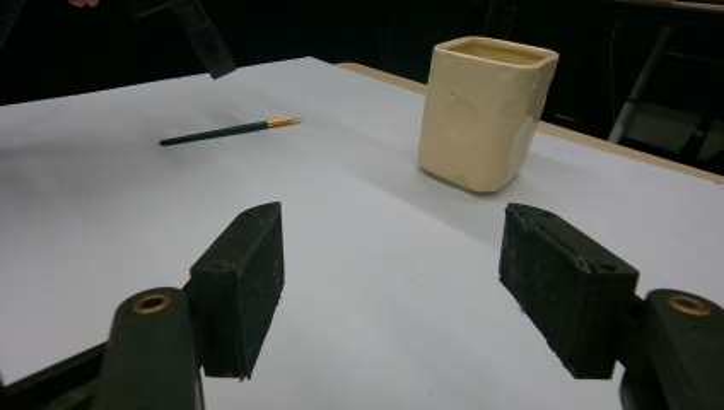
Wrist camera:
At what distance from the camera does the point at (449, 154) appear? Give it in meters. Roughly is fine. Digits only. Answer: 0.31
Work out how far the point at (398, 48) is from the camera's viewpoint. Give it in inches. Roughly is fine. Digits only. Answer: 65
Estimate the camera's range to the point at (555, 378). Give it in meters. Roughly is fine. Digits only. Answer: 0.18
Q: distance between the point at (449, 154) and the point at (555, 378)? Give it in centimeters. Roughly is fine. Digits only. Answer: 18
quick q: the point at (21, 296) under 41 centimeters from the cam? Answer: yes
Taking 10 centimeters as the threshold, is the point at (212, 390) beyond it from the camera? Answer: yes
